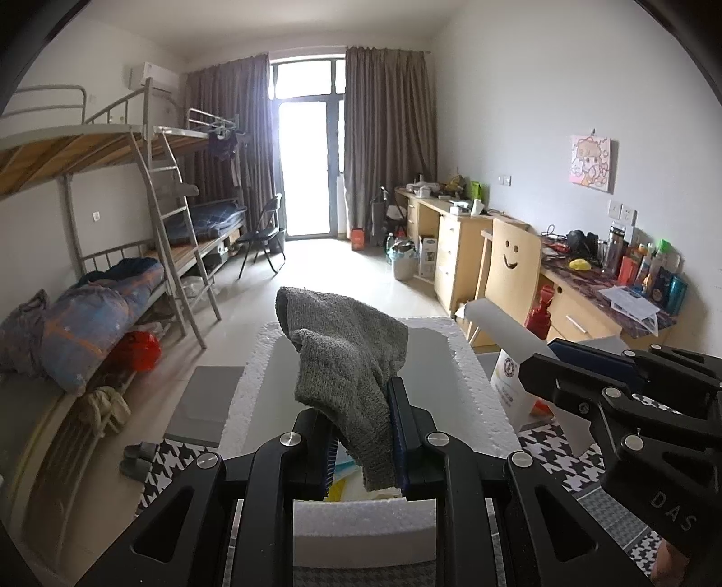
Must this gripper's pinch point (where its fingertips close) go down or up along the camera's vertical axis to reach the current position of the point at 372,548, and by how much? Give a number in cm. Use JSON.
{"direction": "down", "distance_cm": 8.6}

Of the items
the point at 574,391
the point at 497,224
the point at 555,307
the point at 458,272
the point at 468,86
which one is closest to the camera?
the point at 574,391

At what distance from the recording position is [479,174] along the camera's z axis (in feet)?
7.251

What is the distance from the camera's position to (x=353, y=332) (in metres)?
0.121

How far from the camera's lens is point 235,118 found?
8.432 feet

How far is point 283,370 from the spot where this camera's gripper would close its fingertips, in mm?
112

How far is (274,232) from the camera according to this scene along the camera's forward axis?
2.711 meters

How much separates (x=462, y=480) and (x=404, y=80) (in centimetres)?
401.7

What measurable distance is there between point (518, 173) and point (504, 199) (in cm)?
28.9

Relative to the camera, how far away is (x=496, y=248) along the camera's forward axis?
117.1 cm

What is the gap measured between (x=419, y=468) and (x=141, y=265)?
1.882 meters

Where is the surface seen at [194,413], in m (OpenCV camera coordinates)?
(-0.245, 0.144, 0.332)

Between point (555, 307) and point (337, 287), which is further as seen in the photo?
point (337, 287)

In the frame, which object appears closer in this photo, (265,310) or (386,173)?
(265,310)

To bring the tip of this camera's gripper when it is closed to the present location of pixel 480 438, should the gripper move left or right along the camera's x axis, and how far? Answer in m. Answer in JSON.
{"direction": "right", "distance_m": 0.072}

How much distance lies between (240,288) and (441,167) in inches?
108.47

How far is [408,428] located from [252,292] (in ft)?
8.136

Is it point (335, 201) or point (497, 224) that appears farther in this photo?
point (335, 201)

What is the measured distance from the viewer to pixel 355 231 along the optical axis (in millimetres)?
3214

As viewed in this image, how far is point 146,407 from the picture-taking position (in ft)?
3.708

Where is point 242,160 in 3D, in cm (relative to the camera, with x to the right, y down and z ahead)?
(-146.2, -186.9, 278.4)

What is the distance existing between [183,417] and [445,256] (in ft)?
6.241

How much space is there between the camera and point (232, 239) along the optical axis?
9.541 ft

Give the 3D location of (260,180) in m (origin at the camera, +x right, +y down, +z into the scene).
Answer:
(-1.298, -1.691, 3.045)

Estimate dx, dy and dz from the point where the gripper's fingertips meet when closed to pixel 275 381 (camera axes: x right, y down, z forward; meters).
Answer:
(-0.067, 0.017, 0.073)

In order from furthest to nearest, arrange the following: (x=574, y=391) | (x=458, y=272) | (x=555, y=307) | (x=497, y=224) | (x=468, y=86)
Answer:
(x=468, y=86) → (x=458, y=272) → (x=497, y=224) → (x=555, y=307) → (x=574, y=391)

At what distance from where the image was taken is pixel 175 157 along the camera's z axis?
2398mm
